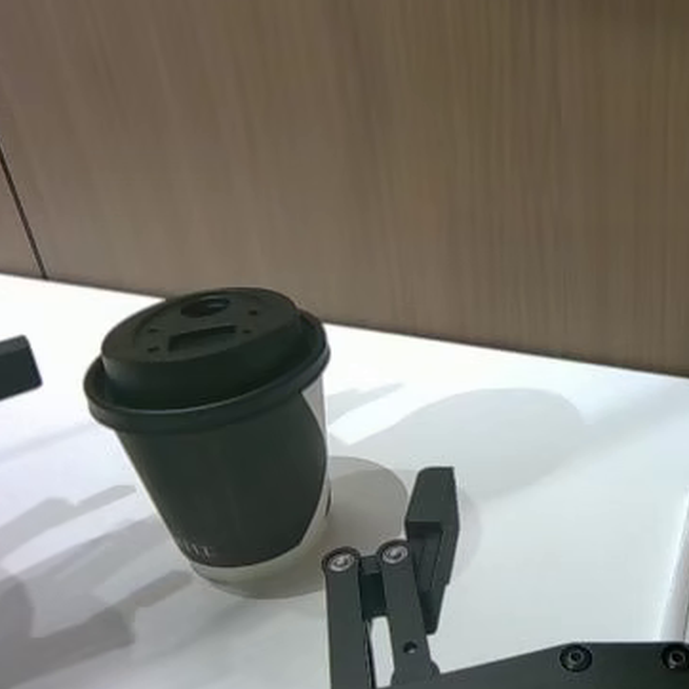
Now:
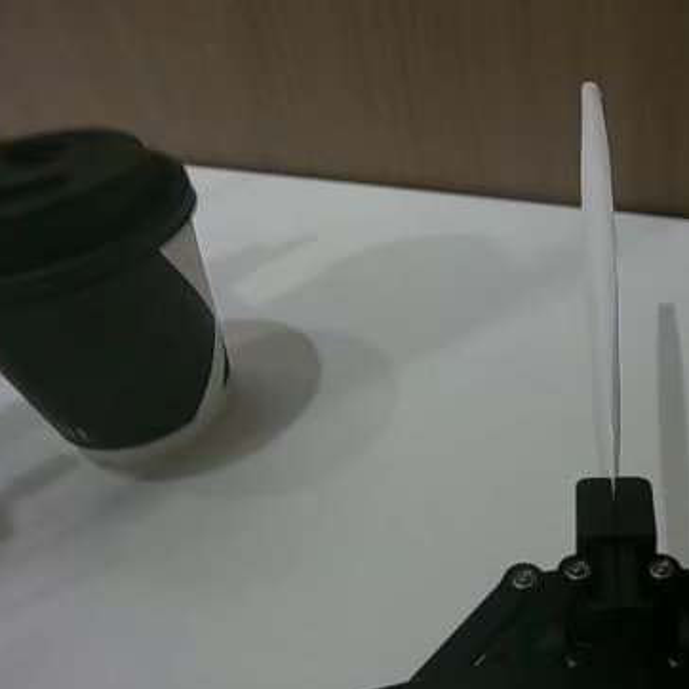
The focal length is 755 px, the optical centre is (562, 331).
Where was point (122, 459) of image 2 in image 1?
[232, 577]
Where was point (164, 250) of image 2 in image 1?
[305, 393]
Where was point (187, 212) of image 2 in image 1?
[324, 362]
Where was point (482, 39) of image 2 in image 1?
[562, 224]
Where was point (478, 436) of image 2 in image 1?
[553, 573]
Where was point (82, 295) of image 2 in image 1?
[239, 427]
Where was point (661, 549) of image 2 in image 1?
out of view
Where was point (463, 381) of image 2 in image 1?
[538, 522]
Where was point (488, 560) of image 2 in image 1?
hidden
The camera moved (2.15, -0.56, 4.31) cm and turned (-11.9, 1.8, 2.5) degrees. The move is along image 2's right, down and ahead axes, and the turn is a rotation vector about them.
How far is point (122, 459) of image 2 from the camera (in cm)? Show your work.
Same point in image 1: (232, 577)
Lens distortion: small
With the camera's turn undone = (232, 577) rotated by (11.9, -1.8, -2.5) degrees = (227, 428)
Disparity in x = 227 - 122 = 105 px
Pixels from centre = 227 - 562 = -335 px
Depth = (focal length × move right - pixels from centre × move ahead) / disparity = (755 × 2.15 - (-335) × 4.31) / 105 = (1623.25 - (-1443.85)) / 105 = 3067.1 / 105 = 29.2 cm
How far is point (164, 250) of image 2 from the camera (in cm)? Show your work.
Same point in image 1: (305, 393)
Lens distortion: small
With the camera's turn undone = (305, 393) rotated by (11.9, -1.8, -2.5) degrees = (277, 247)
Disparity in x = 277 - 164 = 113 px
Pixels from centre = 277 - 562 = -285 px
Depth = (focal length × move right - pixels from centre × move ahead) / disparity = (755 × 2.15 - (-285) × 4.31) / 113 = (1623.25 - (-1228.35)) / 113 = 2851.6 / 113 = 25.2 cm
